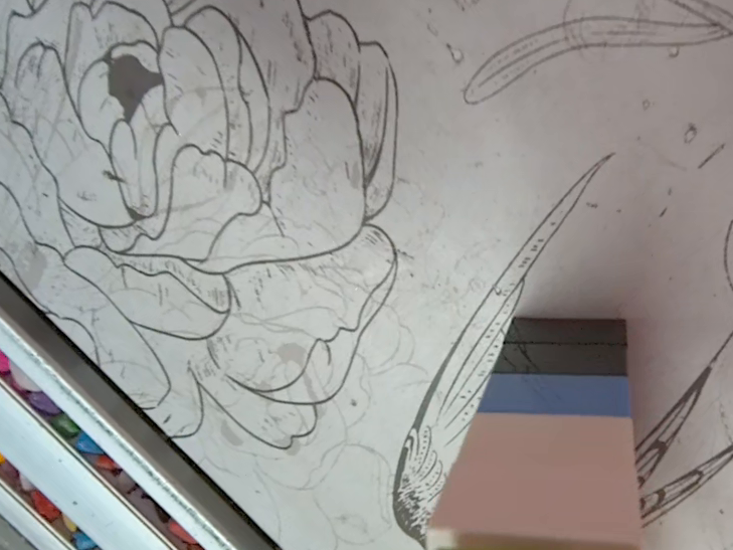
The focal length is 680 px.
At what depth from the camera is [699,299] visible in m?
0.166

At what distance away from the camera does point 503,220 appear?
18.0 centimetres

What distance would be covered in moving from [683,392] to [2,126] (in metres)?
0.202

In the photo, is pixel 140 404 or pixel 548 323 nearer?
pixel 548 323

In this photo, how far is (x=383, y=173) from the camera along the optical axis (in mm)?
188

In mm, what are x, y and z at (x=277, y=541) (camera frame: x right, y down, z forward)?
(-27, 81, 229)

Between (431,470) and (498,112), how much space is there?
10.0cm

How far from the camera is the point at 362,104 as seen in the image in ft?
0.609

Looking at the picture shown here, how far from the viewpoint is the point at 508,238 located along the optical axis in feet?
0.591

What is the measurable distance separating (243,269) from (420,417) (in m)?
0.064

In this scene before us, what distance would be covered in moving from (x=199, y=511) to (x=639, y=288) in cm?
15.5

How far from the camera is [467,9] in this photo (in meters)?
0.171

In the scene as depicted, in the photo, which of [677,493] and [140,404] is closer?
[677,493]

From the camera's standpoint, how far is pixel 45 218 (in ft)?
0.741

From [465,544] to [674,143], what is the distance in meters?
0.114

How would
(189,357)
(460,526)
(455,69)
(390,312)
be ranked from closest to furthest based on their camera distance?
1. (460,526)
2. (455,69)
3. (390,312)
4. (189,357)

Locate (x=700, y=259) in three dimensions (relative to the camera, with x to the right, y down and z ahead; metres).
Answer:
(0.087, -0.004, 0.164)

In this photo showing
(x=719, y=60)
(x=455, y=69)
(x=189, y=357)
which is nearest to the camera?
(x=719, y=60)

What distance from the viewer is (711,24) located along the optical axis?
0.151 metres

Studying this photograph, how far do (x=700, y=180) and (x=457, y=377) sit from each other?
0.276 feet

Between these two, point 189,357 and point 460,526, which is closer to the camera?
point 460,526

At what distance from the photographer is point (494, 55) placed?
171 millimetres

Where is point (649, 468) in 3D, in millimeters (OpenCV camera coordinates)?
(82, 52, 181)
